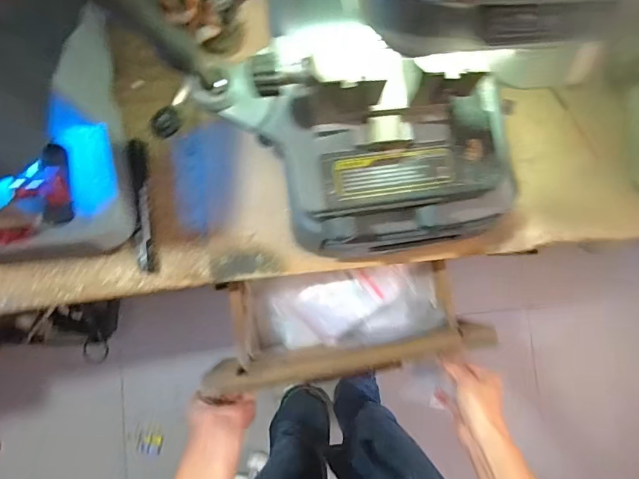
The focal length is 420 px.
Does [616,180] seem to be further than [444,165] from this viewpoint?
Yes

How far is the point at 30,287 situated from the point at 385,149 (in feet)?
1.27

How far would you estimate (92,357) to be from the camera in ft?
3.60

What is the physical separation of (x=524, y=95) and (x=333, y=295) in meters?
0.35

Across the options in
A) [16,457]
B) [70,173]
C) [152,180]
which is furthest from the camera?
[16,457]

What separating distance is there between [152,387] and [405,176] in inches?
41.34

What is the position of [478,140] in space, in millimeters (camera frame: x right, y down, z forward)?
(142, -89, 357)

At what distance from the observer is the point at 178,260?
1.525 ft

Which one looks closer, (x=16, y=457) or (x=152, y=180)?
(x=152, y=180)

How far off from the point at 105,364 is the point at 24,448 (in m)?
0.28

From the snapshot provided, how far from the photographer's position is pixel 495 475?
37.2 cm

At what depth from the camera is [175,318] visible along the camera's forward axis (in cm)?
117.1

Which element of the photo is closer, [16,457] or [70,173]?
[70,173]

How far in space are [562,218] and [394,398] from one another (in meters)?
0.88

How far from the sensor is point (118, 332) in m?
1.13

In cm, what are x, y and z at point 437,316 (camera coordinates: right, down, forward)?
(15.8, 10.3, 54.3)

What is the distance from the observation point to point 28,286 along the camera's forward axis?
0.46 m

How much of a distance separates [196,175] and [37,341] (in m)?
0.88

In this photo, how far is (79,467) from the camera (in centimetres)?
114.8

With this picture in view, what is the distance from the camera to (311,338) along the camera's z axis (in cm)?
58.1

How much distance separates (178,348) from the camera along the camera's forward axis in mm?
1176

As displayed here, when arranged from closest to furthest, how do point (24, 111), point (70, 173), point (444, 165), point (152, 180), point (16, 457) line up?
point (24, 111), point (444, 165), point (70, 173), point (152, 180), point (16, 457)

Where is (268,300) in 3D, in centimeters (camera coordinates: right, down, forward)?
(-6.8, 8.4, 57.7)
